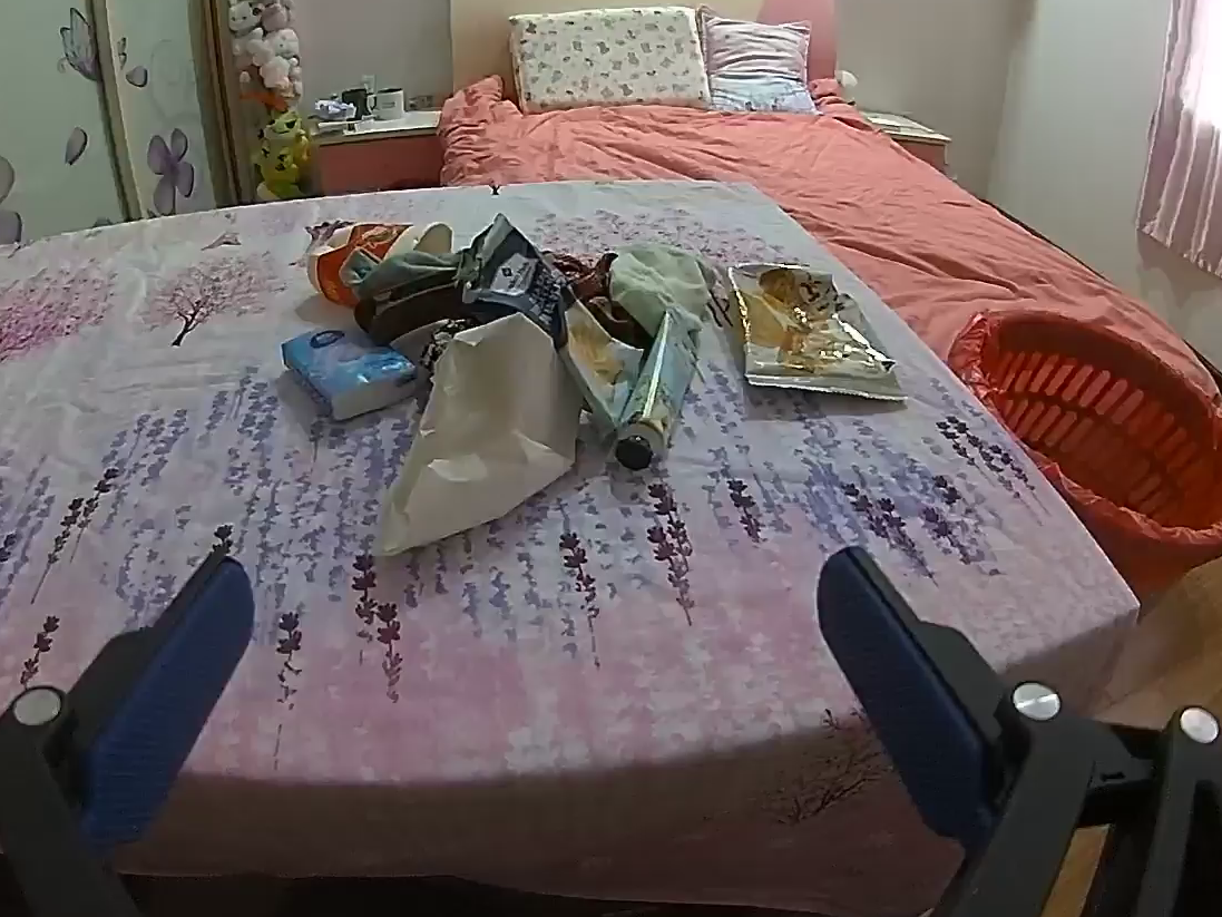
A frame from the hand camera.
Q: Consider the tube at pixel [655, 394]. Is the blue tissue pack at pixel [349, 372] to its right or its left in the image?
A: Left.
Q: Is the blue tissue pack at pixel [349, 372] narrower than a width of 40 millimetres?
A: No.
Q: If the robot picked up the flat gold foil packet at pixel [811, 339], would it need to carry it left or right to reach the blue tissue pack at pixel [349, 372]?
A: Left.
